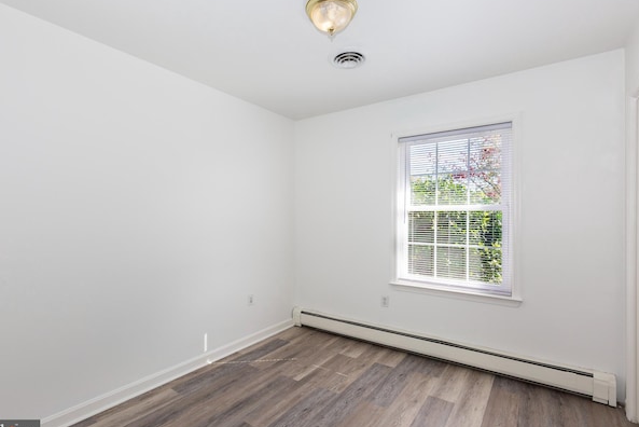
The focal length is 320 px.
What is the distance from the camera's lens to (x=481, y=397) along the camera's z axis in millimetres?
2443

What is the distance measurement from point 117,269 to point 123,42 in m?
1.62

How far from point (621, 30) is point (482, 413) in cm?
270

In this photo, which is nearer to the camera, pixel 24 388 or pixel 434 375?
pixel 24 388

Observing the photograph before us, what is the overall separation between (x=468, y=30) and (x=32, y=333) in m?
3.34

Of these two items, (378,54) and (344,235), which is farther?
(344,235)

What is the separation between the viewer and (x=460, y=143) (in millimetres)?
3095

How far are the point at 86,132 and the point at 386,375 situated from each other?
9.75ft

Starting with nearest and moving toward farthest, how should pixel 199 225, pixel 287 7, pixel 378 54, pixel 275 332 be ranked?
pixel 287 7, pixel 378 54, pixel 199 225, pixel 275 332

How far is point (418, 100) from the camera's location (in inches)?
128

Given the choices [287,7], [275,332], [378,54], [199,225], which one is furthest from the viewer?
[275,332]

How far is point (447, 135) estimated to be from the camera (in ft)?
10.3

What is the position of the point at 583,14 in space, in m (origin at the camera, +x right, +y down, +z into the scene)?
(1.57, -1.19, 1.97)

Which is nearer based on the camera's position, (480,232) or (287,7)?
(287,7)

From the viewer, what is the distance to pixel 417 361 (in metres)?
3.03

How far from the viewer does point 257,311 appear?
3.53m

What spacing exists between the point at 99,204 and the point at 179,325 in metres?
1.19

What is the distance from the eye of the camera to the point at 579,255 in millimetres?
2513

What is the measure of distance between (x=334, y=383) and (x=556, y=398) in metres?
1.64

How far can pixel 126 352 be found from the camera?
237 centimetres

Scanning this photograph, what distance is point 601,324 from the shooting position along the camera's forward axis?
2.44m

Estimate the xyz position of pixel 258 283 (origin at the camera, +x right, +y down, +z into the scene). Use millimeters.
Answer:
(-688, 772, 3564)

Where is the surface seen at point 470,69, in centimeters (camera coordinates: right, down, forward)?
(124, -119, 270)
